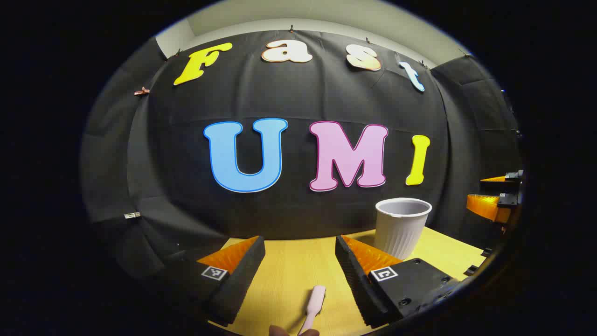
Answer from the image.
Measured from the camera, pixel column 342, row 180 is 546 millimetres away.
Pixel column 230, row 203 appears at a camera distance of 513 millimetres.
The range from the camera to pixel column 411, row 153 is 567 millimetres.
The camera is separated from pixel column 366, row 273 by 68 millimetres.
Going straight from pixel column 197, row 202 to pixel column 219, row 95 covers 493 millimetres.
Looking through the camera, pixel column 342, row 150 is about 534 millimetres away.
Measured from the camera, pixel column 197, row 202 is 492 millimetres away.
